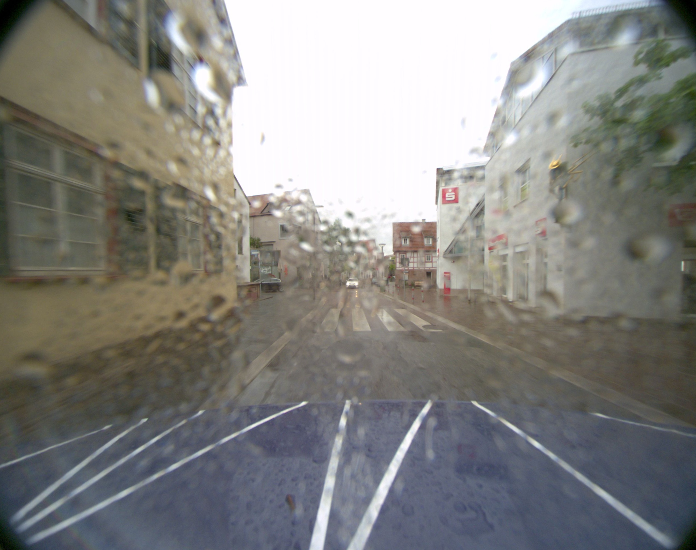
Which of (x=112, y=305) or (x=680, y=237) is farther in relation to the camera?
(x=680, y=237)

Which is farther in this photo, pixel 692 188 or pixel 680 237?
pixel 680 237

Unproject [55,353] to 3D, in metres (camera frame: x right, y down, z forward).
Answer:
(-3.20, 0.82, 2.66)

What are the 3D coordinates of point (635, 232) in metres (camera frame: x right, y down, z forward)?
(8.56, -1.33, 7.31)

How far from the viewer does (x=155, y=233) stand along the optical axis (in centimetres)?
396

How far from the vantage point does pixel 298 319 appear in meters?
9.32

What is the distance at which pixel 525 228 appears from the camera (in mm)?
10532

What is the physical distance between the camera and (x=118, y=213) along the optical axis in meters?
3.33

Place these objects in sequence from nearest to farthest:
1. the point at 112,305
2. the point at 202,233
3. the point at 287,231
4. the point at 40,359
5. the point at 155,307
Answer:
the point at 40,359
the point at 112,305
the point at 155,307
the point at 202,233
the point at 287,231

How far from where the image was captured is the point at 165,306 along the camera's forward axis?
4.21m

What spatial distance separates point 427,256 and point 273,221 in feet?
84.3

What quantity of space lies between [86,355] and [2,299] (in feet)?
3.40

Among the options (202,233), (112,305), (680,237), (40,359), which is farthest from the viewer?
(680,237)

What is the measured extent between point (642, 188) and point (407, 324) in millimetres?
8026

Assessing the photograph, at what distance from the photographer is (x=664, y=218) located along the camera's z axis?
23.4 ft

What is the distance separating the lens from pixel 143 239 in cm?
380

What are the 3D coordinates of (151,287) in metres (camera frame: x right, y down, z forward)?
(-3.19, 0.15, 3.94)

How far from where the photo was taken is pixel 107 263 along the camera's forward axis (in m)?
3.25

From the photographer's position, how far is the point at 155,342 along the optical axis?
3.94m

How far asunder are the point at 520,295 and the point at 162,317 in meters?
13.4

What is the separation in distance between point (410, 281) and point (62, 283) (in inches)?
1466

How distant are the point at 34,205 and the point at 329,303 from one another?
12627 mm

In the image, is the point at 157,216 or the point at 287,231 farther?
the point at 287,231
